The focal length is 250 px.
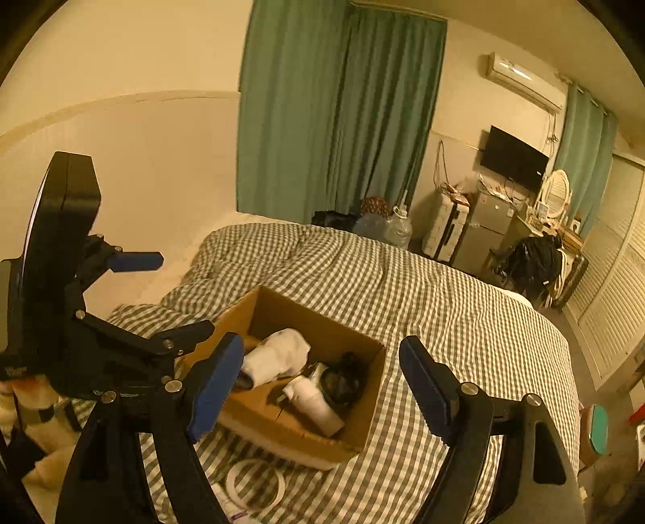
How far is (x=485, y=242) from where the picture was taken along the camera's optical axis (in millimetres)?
2241

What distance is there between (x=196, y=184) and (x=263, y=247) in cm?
38.0

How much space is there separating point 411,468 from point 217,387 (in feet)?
1.145

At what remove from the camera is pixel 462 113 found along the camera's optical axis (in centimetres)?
202.6

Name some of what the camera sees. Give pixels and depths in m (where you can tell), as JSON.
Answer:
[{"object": "sock", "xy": [278, 357], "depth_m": 0.331}, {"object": "adapter", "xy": [315, 403], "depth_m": 0.313}, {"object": "black bag", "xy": [532, 258], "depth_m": 1.309}, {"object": "white ring", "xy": [254, 480]}, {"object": "box", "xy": [315, 323], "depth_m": 0.384}]

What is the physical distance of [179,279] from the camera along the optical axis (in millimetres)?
754

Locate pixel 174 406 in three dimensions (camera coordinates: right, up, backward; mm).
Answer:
(-47, -44, -60)

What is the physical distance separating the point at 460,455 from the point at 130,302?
0.864m

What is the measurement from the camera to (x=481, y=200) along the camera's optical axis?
204.5 cm

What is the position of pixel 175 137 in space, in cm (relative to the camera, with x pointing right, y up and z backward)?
(-47.0, 42.7, -61.5)

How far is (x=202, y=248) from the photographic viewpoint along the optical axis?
0.876 m

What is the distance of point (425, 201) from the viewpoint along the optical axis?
106.65 inches

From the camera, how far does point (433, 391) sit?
7.6 centimetres

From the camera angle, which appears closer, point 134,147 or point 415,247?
point 134,147

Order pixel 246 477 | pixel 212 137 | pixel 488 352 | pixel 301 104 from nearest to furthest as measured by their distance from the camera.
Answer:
pixel 246 477, pixel 488 352, pixel 212 137, pixel 301 104

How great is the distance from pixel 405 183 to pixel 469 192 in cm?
80.8

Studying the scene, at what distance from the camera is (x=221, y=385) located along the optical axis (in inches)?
3.25

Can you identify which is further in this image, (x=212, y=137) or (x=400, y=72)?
(x=400, y=72)
